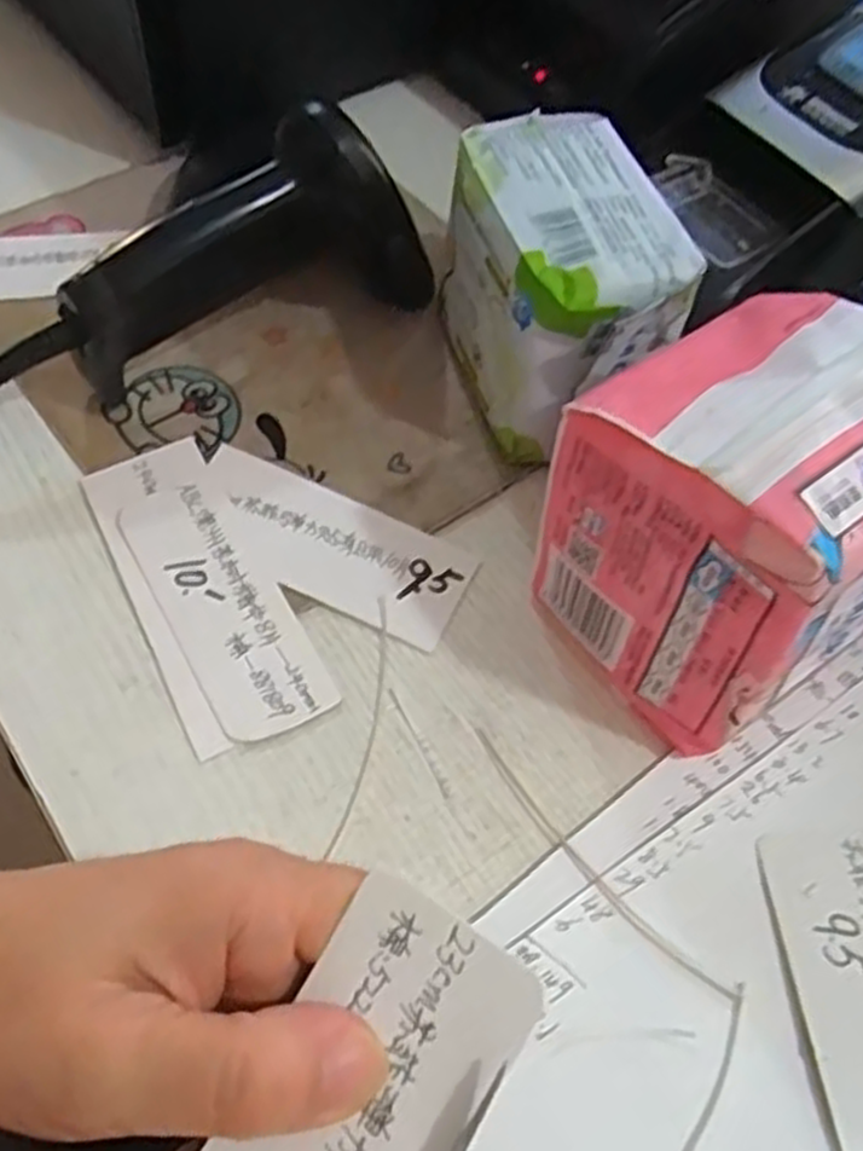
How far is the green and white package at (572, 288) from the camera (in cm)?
35.3
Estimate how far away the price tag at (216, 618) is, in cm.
32.3
